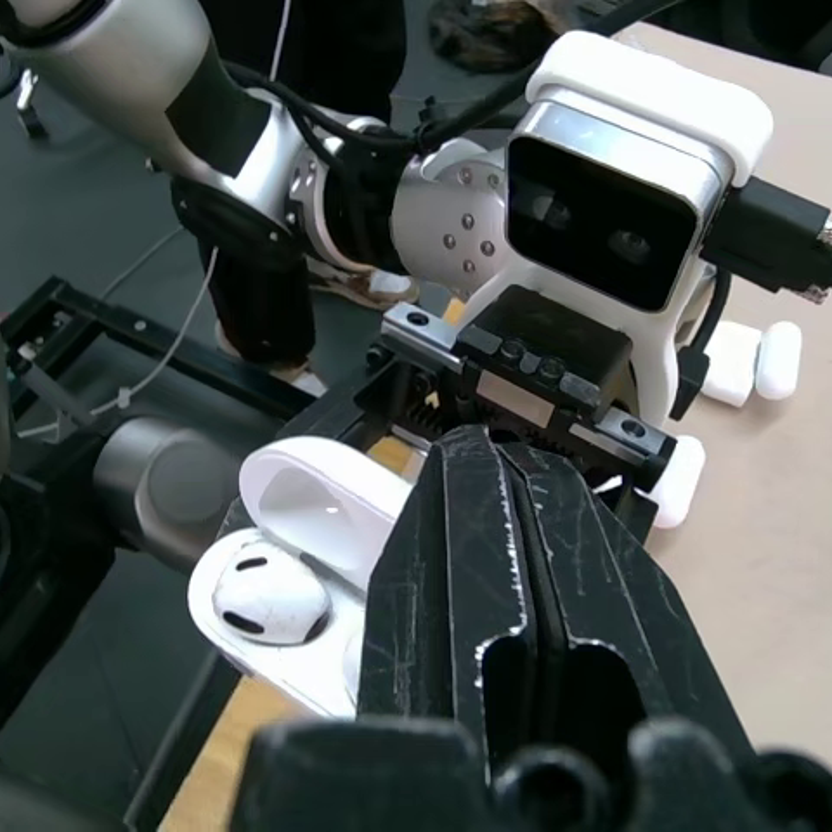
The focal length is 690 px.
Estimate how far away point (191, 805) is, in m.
0.244
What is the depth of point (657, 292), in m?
0.145
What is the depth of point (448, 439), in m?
0.088
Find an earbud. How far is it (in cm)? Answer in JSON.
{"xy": [271, 598], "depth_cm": 11.1}
